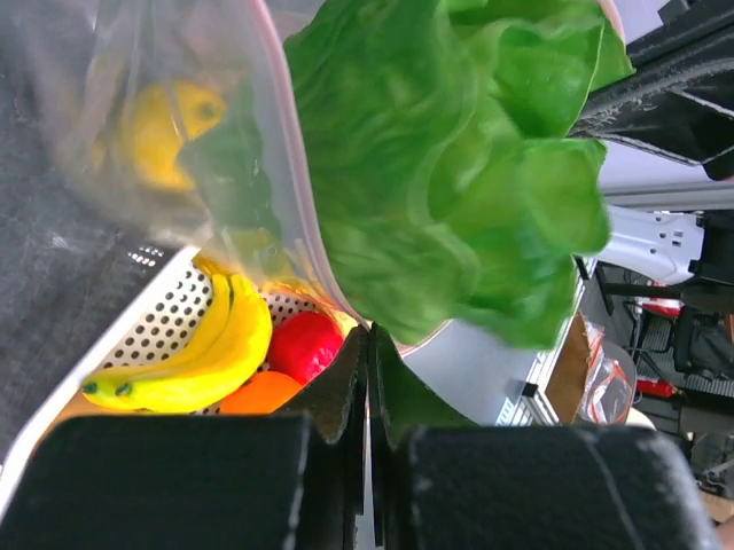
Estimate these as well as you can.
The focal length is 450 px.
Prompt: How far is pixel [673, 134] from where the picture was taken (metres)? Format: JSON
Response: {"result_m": 0.164}

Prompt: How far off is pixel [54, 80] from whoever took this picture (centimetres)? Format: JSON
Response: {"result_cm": 31.2}

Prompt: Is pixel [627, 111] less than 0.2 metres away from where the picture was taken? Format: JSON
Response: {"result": true}

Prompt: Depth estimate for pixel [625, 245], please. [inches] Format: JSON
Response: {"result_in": 17.6}

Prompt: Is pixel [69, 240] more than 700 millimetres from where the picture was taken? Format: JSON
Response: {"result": false}

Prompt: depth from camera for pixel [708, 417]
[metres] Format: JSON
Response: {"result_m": 3.645}

